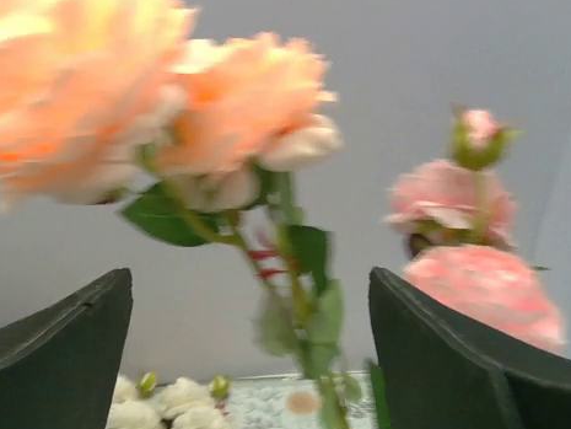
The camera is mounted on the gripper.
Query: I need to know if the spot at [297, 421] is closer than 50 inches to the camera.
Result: yes
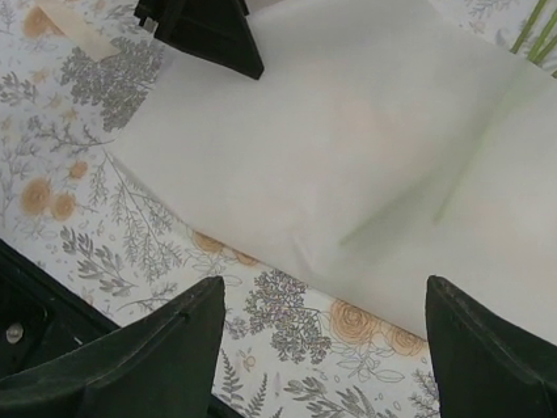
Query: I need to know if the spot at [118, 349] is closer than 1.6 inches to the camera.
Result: no
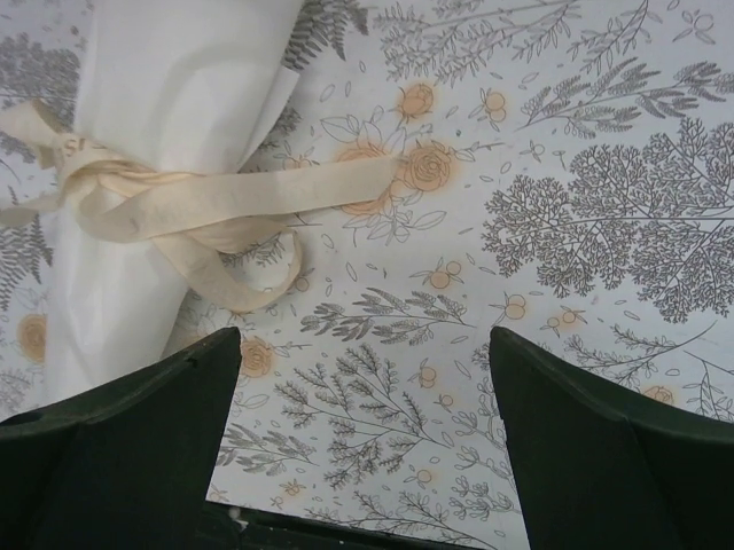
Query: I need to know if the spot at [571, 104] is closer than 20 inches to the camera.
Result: yes
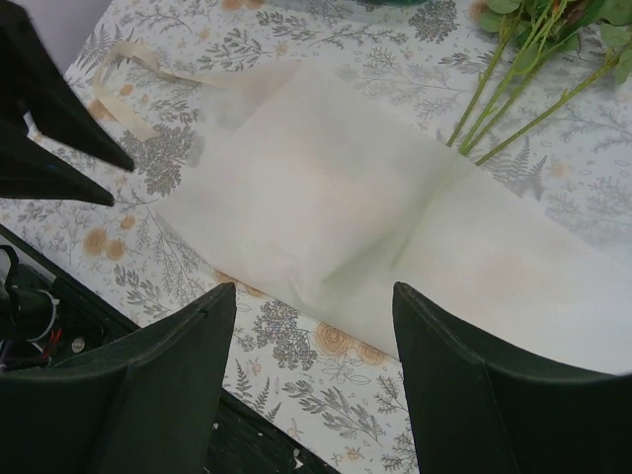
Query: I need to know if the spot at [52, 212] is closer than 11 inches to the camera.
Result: no
